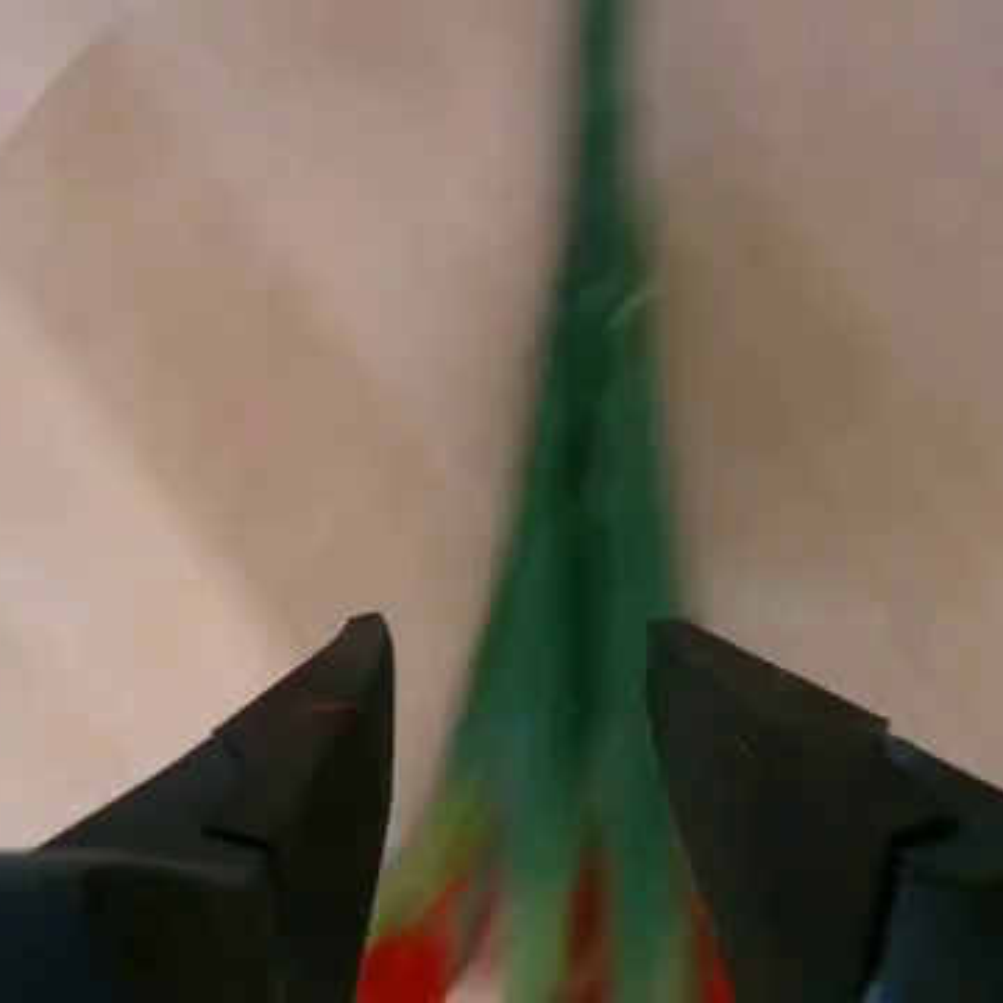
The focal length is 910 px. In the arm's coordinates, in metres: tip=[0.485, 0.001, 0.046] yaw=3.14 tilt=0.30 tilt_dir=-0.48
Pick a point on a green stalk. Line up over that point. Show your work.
Green stalk: pixel (572, 558)
Spot straight below the gripper: (580, 579)
Error right in the picture ≈ -0.001 m
Error up in the picture ≈ 0.004 m
Picture right, in the arm's axes = (cos(yaw), sin(yaw)) = (cos(3.14), sin(3.14)) = (-1.000, 0.002)
Picture up, in the arm's axes = (-sin(yaw), cos(yaw)) = (-0.002, -1.000)
Move = error right × picture right + error up × picture up = -0.001 × (-1.000, 0.002) + 0.004 × (-0.002, -1.000) = (0.001, -0.004) m
New position = tip + move = (0.485, 0.001) + (0.001, -0.004) = (0.486, -0.003) m
Distance to move = √(0.001² + (-0.004)²) = 0.004 m
Lined up before moving (within 0.02 m)? 0.004 < 0.02, so yes
